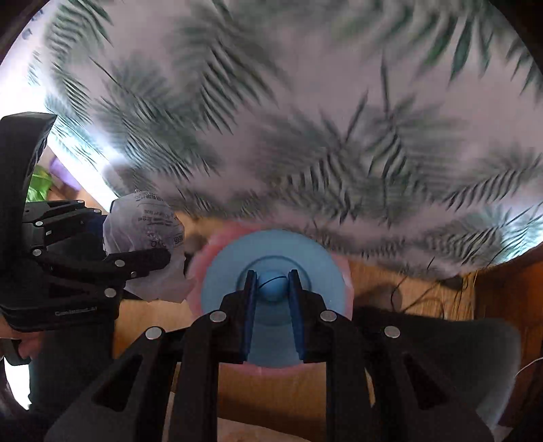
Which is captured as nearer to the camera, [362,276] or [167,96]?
[167,96]

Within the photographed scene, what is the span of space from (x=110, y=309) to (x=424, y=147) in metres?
0.201

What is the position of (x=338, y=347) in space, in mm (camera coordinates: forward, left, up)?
(58, -23, -40)

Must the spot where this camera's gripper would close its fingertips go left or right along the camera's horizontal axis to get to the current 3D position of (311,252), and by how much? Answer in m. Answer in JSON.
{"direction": "right", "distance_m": 0.028}

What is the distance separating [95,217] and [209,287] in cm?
13.2

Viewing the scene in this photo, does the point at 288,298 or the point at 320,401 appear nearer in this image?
the point at 288,298

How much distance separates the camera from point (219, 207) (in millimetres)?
313

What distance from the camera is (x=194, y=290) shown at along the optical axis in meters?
0.397

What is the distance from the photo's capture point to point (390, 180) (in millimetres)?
131

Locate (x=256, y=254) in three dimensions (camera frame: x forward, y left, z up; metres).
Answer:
(0.137, 0.008, -0.019)

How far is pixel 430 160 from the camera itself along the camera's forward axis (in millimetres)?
95

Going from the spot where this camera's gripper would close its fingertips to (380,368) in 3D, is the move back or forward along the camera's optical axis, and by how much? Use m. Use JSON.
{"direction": "back", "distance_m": 0.077}

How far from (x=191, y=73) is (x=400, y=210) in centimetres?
19.3

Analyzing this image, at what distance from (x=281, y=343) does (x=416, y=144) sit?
139mm

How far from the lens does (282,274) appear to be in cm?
12.7

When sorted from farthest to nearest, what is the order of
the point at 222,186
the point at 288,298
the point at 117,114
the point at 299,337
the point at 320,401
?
the point at 320,401
the point at 222,186
the point at 117,114
the point at 288,298
the point at 299,337

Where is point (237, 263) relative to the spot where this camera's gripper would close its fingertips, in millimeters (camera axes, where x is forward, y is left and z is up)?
(5, 21, 12)

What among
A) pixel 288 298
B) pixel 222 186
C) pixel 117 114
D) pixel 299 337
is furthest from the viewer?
pixel 222 186

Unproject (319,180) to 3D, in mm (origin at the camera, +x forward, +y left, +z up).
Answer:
(168, -42, 38)

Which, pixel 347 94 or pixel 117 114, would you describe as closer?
pixel 347 94

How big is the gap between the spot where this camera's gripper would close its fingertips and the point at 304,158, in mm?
91

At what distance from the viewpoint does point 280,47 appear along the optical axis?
0.223ft

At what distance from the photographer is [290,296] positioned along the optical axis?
0.106 m

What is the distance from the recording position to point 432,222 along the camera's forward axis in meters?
0.155

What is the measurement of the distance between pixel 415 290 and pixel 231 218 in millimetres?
656

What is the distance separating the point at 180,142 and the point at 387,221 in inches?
8.57

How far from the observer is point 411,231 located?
187 mm
